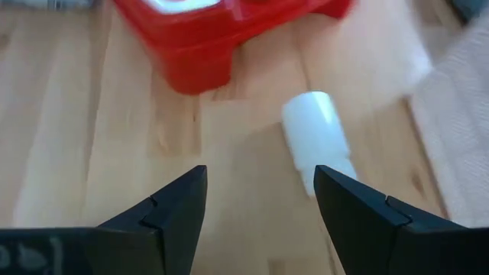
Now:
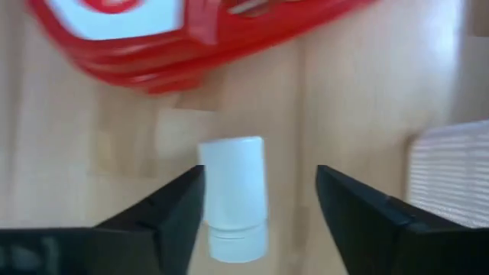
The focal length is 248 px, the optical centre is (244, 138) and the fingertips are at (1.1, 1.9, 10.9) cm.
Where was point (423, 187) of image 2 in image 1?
[437, 139]
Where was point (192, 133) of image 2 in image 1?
[227, 117]
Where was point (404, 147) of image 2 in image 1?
[404, 106]
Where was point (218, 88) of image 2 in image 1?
[242, 84]
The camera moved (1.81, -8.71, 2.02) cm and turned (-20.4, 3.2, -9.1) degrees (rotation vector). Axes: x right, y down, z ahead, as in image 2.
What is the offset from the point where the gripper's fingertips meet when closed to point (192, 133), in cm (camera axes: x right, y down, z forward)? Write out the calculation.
Match in image 1: (227, 117)
Lens distortion: small
Corrected for the turn = (227, 117) rotated by (20.4, -3.2, 9.1) degrees = (222, 17)
Shift in y = 17 - 133 = -116 px
Pixels from centre = 17 - 138 = -121 px
Depth = (focal length · move down - pixels from centre · move ahead) / shift = (248 · (-8.71) - (-121) · 2.02) / (-116) = (-2160.08 - (-244.42)) / (-116) = -1915.66 / (-116) = 16.5 cm
Right of the camera = (x - centre x) · depth / focal length = (192 - 244) · 16.5 / 248 = -3.5 cm
Down from the camera = (y - centre y) · depth / focal length = (133 - 138) · 16.5 / 248 = -0.3 cm
Offset = (right, down, depth) - fingertips = (-3.5, -0.3, 16.5) - (1.1, 1.9, 10.9) = (-4.6, -2.2, 5.6) cm
Between the fingers? no
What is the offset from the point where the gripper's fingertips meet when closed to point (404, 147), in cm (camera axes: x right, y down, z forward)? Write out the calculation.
Match in image 1: (404, 106)
Lens distortion: small
Corrected for the turn = (404, 106) rotated by (20.4, -3.2, 9.1) degrees = (410, 39)
Shift in y = 39 - 147 = -108 px
Pixels from centre = 39 - 138 = -99 px
Depth = (focal length · move down - pixels from centre · move ahead) / shift = (248 · (-8.71) - (-99) · 2.02) / (-108) = (-2160.08 - (-199.98)) / (-108) = -1960.1 / (-108) = 18.1 cm
Right of the camera = (x - centre x) · depth / focal length = (404 - 244) · 18.1 / 248 = 11.7 cm
Down from the camera = (y - centre y) · depth / focal length = (147 - 138) · 18.1 / 248 = 0.7 cm
Offset = (right, down, depth) - fingertips = (11.7, 0.7, 18.1) - (1.1, 1.9, 10.9) = (10.6, -1.2, 7.2) cm
Between the fingers? no
